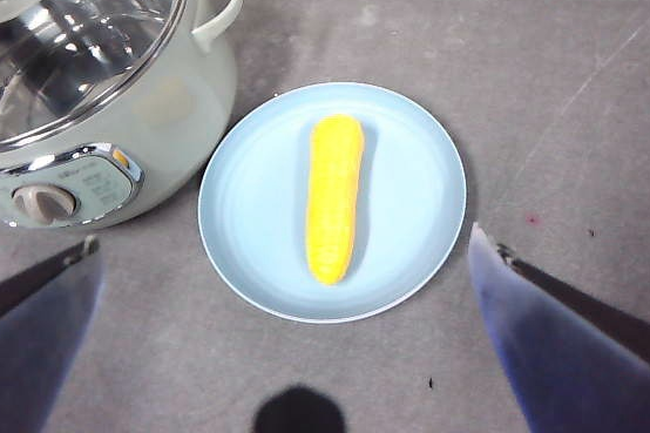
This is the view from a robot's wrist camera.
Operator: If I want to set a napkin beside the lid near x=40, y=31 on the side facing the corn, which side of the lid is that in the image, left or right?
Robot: Right.
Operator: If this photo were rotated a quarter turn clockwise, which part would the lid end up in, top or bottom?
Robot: Top.
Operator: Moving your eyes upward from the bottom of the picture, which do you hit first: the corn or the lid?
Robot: The corn.
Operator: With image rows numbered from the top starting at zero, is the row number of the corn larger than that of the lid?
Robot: Yes.
